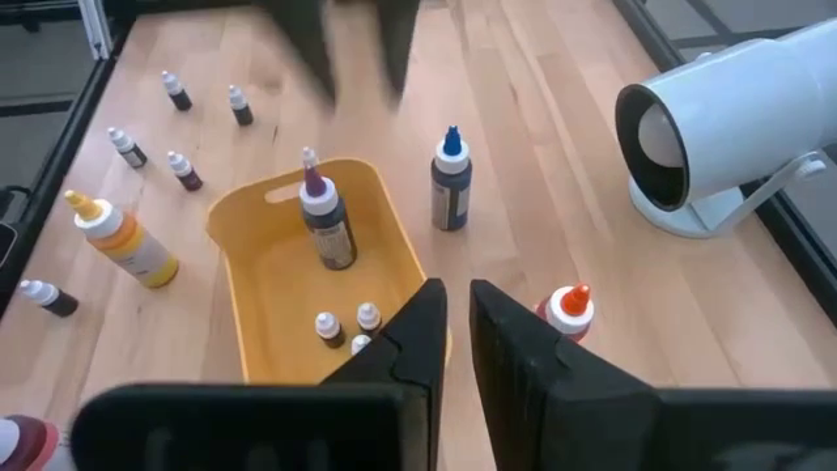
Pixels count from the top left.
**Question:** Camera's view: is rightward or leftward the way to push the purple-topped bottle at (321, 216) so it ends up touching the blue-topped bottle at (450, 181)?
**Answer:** rightward

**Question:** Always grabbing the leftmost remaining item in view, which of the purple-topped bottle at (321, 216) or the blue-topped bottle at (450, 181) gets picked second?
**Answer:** the blue-topped bottle

